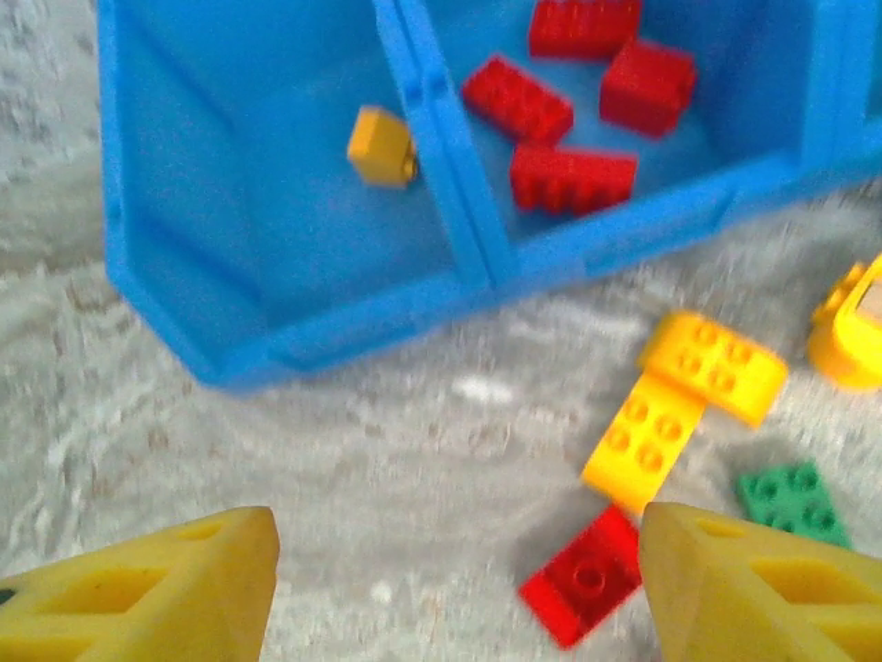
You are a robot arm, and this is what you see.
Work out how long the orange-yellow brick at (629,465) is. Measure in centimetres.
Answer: Around 6.0 centimetres, longest side.
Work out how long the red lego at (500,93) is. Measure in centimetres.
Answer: Around 6.8 centimetres, longest side.
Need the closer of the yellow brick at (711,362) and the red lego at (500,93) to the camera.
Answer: The closer one is the yellow brick.
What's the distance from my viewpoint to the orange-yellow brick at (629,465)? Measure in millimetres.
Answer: Roughly 245 millimetres from the viewpoint.
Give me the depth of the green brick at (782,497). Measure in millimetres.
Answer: Somewhere near 228 millimetres.
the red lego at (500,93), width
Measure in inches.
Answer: Best guess: 1.3 inches.
